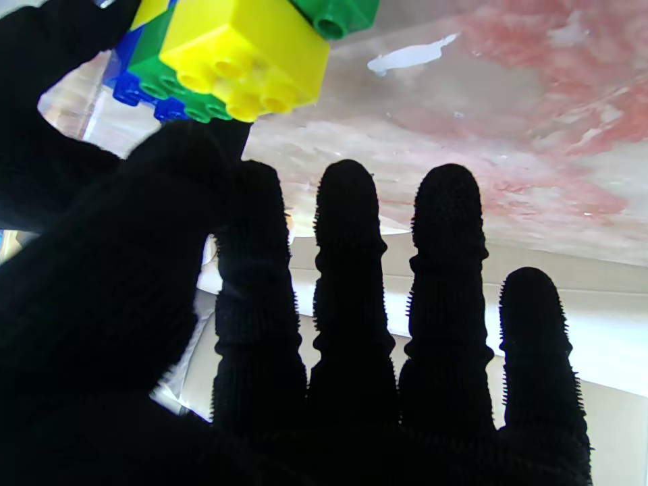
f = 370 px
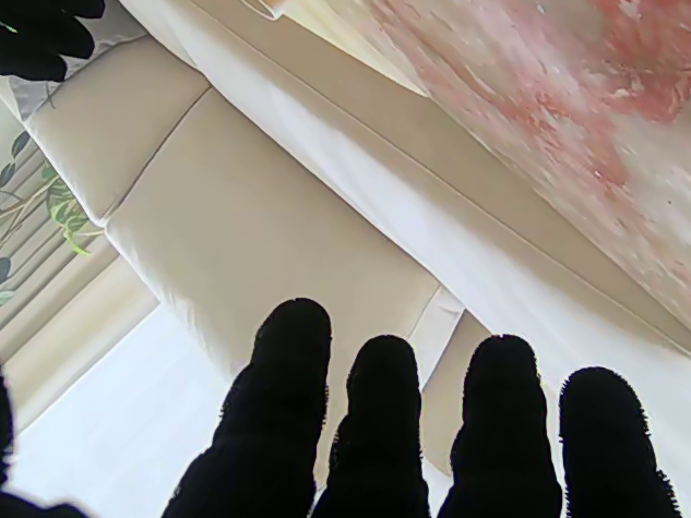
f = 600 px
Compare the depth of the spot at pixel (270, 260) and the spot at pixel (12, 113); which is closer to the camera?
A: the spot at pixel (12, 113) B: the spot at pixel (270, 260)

B

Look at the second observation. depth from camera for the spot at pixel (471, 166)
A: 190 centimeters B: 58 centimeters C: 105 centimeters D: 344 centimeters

B

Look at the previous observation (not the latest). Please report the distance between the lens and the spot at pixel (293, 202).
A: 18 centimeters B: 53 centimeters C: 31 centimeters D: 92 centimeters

B

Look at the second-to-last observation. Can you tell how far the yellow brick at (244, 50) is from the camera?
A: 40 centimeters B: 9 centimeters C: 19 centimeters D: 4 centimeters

B

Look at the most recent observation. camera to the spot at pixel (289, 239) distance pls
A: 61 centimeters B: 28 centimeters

A

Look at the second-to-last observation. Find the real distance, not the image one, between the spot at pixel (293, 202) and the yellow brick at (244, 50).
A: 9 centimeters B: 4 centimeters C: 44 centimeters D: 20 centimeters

C

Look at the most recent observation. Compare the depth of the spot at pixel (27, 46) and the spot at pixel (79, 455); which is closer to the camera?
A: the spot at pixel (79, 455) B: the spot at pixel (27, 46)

B

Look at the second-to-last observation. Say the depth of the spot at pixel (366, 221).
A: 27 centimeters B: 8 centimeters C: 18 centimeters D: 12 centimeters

D

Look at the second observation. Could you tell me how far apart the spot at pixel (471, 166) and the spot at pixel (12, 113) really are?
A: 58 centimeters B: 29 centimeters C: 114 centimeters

A

